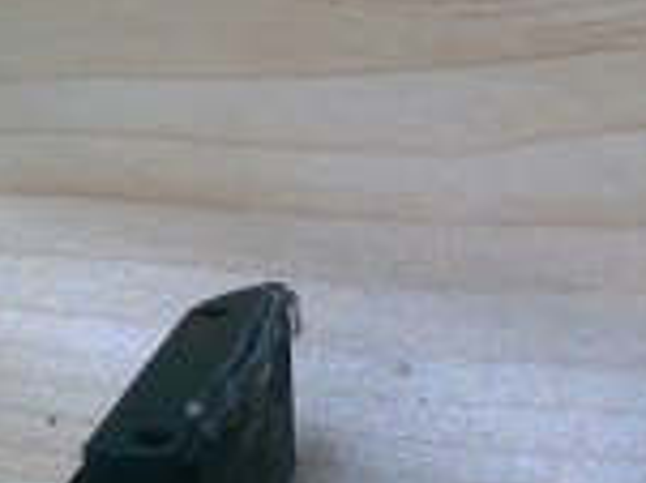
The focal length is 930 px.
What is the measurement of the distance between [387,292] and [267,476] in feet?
0.144

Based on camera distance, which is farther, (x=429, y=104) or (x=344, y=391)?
(x=429, y=104)

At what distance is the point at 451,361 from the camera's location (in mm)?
113

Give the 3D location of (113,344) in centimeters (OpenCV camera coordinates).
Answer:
(-2.6, 1.3, 11.9)

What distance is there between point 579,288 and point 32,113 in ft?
0.271

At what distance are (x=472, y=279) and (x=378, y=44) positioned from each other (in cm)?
4.4

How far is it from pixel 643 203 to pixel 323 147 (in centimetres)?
4.5

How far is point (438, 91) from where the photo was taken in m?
0.138

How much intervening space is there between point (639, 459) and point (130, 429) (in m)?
0.065

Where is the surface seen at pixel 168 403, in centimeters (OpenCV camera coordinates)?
(-1.0, 1.1, 6.5)

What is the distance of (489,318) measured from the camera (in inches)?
4.55

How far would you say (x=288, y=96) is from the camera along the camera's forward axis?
14.0 centimetres

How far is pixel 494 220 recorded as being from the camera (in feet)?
0.407

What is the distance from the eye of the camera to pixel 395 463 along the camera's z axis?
0.106m

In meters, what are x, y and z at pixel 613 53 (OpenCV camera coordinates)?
(0.044, -0.028, 0.139)

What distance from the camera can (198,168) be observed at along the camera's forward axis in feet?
0.440

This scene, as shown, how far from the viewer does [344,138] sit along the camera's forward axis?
13.5 centimetres

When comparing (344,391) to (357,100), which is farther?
(357,100)

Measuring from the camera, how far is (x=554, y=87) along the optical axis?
0.136 metres

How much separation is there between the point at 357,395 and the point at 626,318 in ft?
0.116
